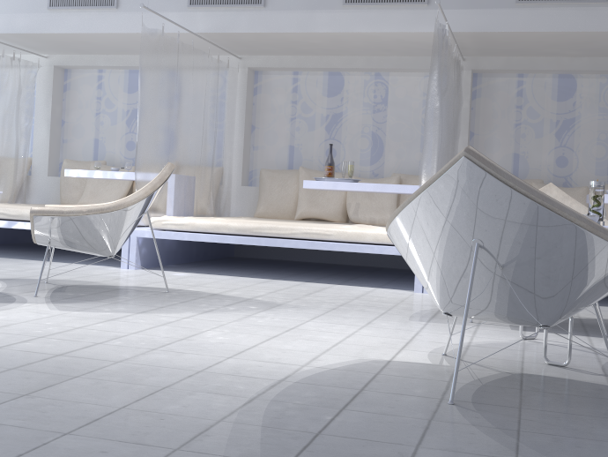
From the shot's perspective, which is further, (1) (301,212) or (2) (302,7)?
(1) (301,212)

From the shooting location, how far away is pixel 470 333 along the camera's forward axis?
143 inches

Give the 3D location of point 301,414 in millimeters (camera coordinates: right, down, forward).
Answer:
(-5, 494, 2103)

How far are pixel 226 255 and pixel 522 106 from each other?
10.3 feet

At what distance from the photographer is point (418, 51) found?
7.04 meters

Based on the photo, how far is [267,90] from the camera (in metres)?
7.90

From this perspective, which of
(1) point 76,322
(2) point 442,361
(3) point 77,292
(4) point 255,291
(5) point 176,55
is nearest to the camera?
(2) point 442,361

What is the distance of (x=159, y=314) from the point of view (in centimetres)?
374

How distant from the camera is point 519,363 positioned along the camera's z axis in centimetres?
295

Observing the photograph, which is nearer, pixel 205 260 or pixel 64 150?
pixel 205 260

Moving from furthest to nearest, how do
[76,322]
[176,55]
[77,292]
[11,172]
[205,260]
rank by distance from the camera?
[11,172]
[205,260]
[176,55]
[77,292]
[76,322]

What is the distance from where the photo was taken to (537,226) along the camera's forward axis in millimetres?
2285

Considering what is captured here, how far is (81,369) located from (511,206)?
1.43m

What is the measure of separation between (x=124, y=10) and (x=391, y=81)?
2.58 meters

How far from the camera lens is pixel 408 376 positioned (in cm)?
264

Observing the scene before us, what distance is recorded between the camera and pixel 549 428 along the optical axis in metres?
2.07

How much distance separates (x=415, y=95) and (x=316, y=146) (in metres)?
1.10

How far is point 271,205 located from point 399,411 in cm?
541

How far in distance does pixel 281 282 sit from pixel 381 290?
2.33 ft

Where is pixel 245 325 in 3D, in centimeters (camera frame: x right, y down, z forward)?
(-26, 43, 355)

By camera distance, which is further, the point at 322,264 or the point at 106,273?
the point at 322,264

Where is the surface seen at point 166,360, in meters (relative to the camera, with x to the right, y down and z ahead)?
(-0.47, 0.45, 2.71)

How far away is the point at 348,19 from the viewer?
21.1 feet
